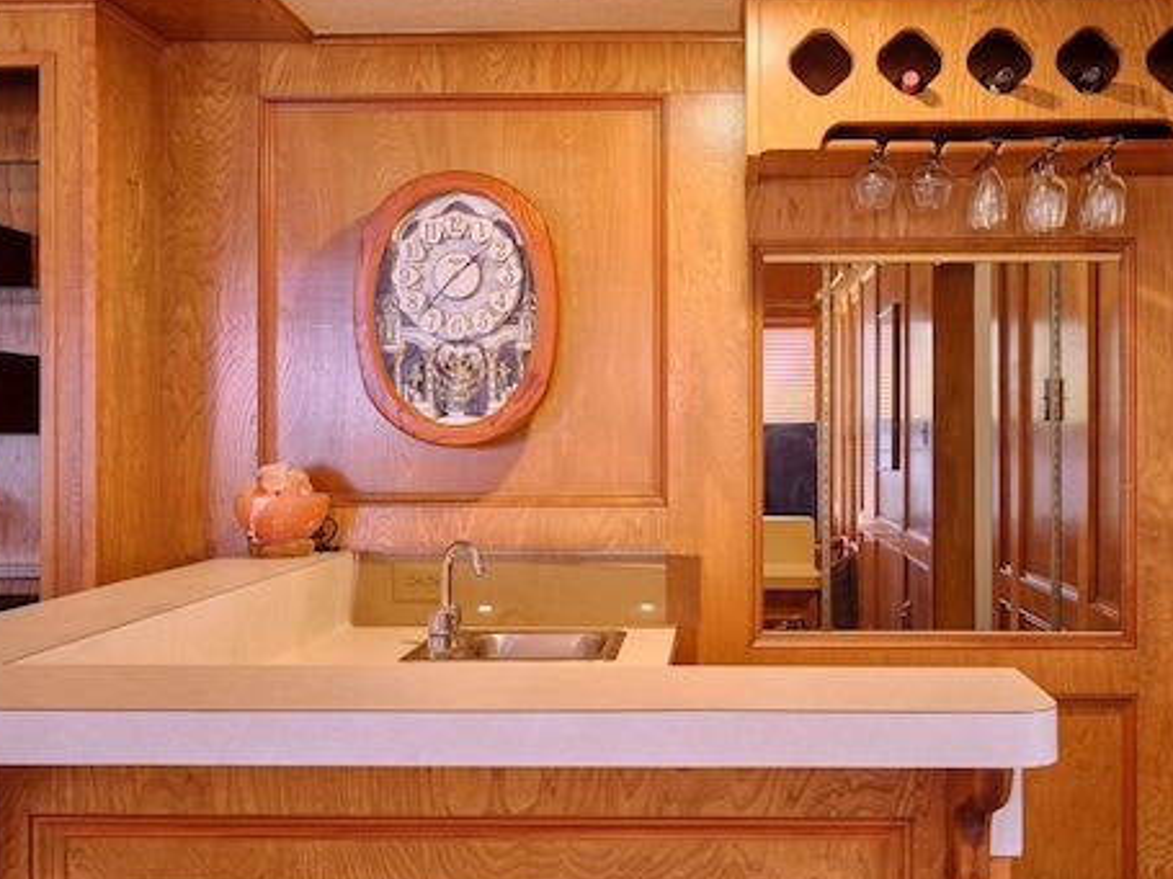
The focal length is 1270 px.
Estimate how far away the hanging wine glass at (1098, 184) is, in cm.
248.6
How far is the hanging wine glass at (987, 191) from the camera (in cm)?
250.2
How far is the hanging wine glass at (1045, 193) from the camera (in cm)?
248.4
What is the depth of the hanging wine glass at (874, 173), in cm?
254.1
